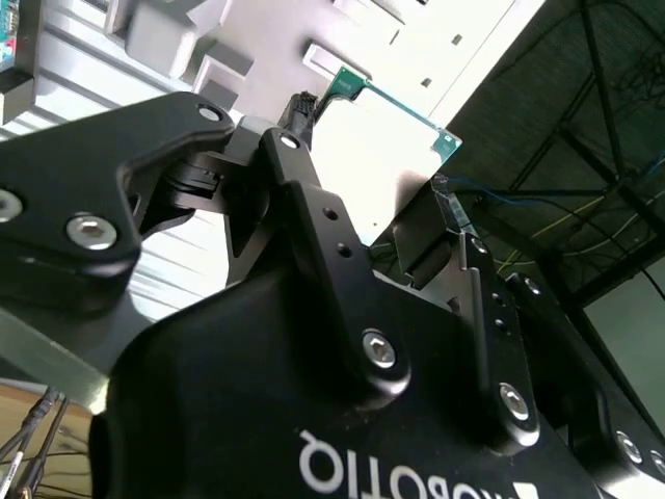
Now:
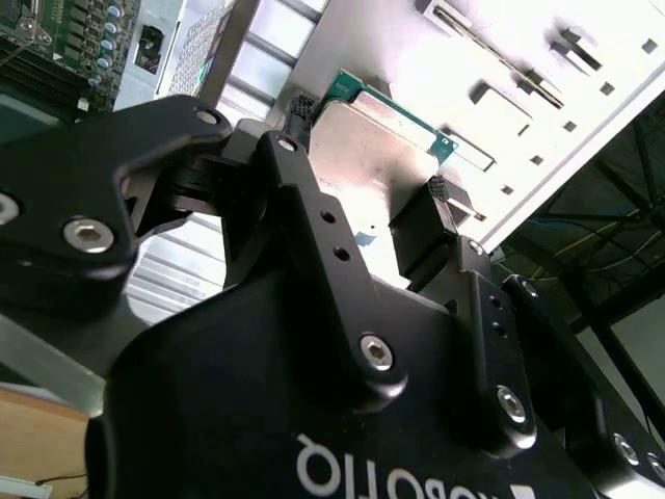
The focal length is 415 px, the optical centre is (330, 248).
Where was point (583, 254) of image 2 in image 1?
[560, 237]
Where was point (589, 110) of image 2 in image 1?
[475, 16]
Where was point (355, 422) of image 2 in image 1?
on the gripper
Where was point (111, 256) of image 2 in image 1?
on the gripper
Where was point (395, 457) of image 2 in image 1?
on the gripper
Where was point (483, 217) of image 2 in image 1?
hidden
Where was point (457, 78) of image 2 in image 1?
out of view
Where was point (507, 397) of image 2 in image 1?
on the gripper
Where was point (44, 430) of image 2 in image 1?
out of view
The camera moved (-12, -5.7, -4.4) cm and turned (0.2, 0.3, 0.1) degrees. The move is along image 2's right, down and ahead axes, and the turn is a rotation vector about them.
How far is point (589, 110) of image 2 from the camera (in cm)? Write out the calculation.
In image 1: (475, 16)
Lens distortion: small
With the camera's turn undone = (475, 16) rotated by (-0.2, -0.3, -0.1) degrees = (472, 18)
Shift in x = 472 - 589 = -117 px
Pixels from centre = 472 - 330 = 142 px
Depth = (focal length * move right - pixels from centre * move ahead) / shift = (415 * (-12) - 142 * (-4.4)) / (-117) = (-4980 - (-624.8)) / (-117) = -4355.2 / (-117) = 37.2 cm
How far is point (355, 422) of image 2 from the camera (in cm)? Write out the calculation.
In image 1: it moves with the camera, so can't triangulate
Depth by eye ~ 6.6 cm
